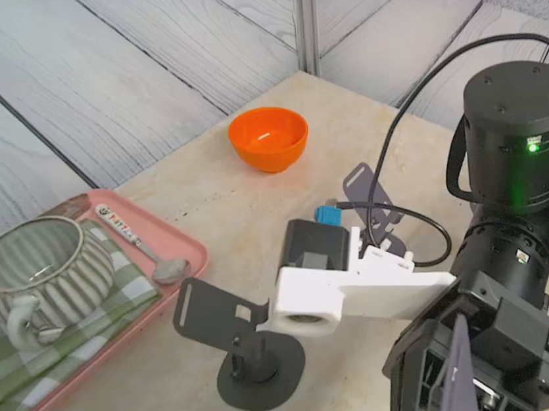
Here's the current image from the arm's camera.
the surface at x=483, y=111 observed depth	0.195 m.
farther of the surface at x=397, y=400 and the surface at x=39, y=243	The surface at x=39, y=243.
depth to the surface at x=414, y=329	0.217 m.
the surface at x=153, y=235 range from camera	0.624 m.
3D distance between the surface at x=483, y=111 and the surface at x=39, y=243	0.471 m.
estimated 3D distance, the surface at x=131, y=251 to the surface at x=414, y=329	0.451 m.
estimated depth of the surface at x=131, y=251	0.608 m.
